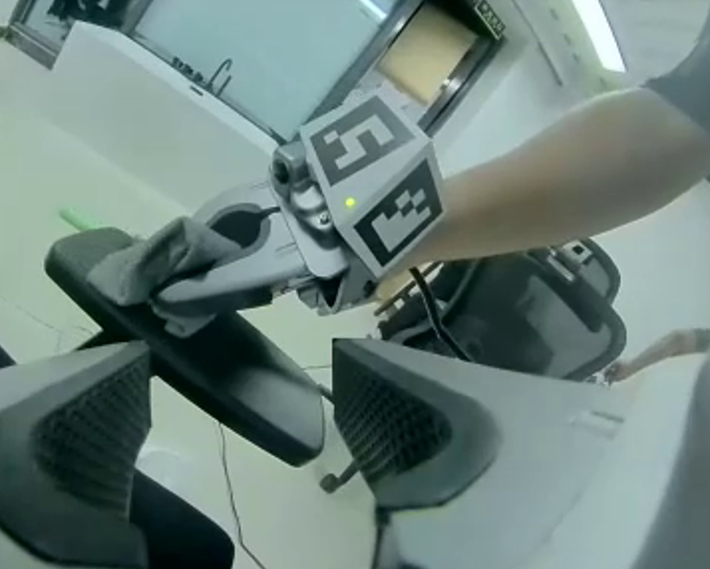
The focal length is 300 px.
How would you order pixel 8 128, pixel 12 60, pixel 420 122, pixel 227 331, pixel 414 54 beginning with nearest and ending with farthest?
1. pixel 227 331
2. pixel 8 128
3. pixel 12 60
4. pixel 414 54
5. pixel 420 122

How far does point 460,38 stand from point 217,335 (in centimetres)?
325.5

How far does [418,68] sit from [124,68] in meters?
2.443

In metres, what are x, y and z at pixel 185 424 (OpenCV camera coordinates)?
(-0.459, 0.447, 0.802)

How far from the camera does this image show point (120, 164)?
1.214 meters

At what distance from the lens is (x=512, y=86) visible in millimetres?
2342

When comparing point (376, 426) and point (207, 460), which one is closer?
point (376, 426)

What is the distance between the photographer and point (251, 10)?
4.971 feet

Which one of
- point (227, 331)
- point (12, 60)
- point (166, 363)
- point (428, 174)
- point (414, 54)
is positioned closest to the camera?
point (428, 174)

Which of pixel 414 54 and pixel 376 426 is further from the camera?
pixel 414 54

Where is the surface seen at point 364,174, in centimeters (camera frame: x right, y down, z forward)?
(0.7, -5.3, 14.3)

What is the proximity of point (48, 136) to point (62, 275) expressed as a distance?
1637 millimetres

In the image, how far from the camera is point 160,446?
2.281ft

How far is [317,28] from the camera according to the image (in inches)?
70.55

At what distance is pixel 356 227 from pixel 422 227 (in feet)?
0.160

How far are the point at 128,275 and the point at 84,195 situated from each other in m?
1.329

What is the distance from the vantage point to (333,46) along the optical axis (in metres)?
1.931

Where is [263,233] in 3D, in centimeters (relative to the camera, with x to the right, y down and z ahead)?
(-5.5, -3.0, 17.8)

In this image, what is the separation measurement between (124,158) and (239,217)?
5.425 feet

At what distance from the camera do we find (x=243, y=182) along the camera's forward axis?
157.5 centimetres

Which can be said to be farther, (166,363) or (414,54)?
(414,54)

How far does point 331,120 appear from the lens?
0.164m

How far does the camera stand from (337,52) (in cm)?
197.3
